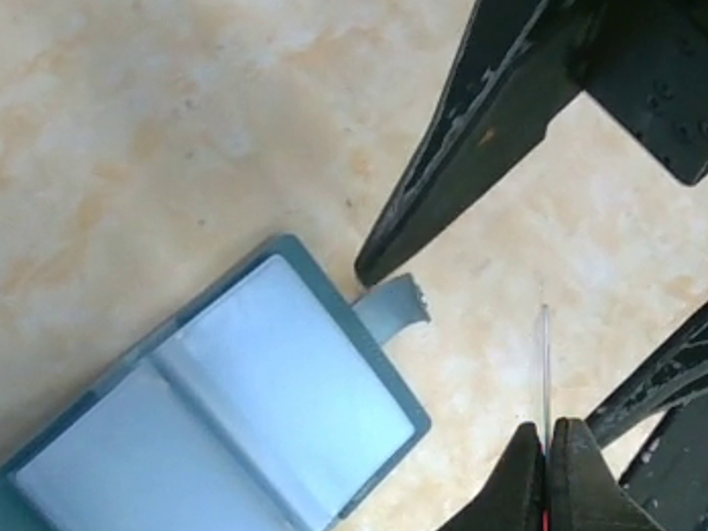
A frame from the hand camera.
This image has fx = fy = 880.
Input: Now find how far the spot at pixel (x=96, y=161) is from the spot at pixel (x=696, y=51).
[A] 22.7 cm [B] 107.6 cm [C] 49.4 cm [D] 10.4 cm
Output: A
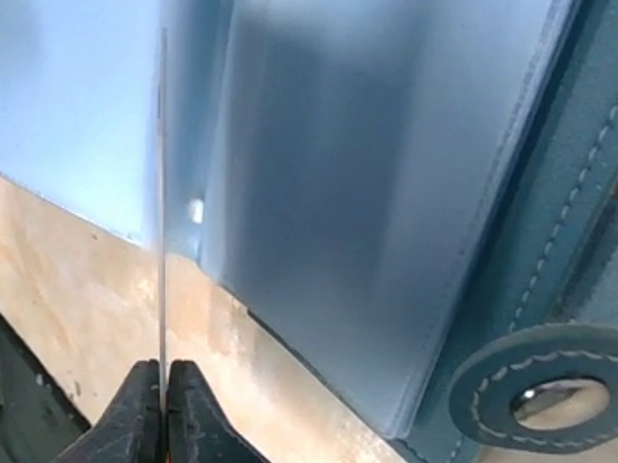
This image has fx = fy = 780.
Input: Now find how far the spot at pixel (x=349, y=40) is from the spot at pixel (x=600, y=363).
[A] 6.1 cm [B] 3.4 cm [C] 10.8 cm [D] 1.9 cm
Output: A
